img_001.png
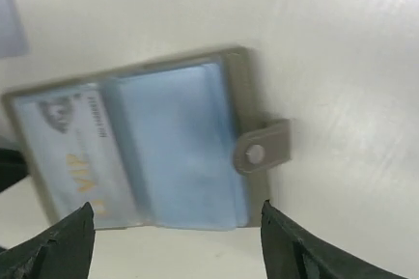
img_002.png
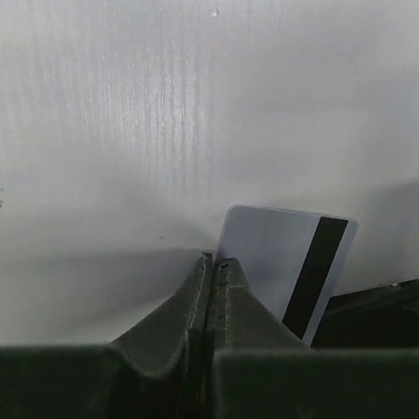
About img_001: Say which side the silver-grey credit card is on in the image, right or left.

Left.

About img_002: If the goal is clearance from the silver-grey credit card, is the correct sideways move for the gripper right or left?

Left.

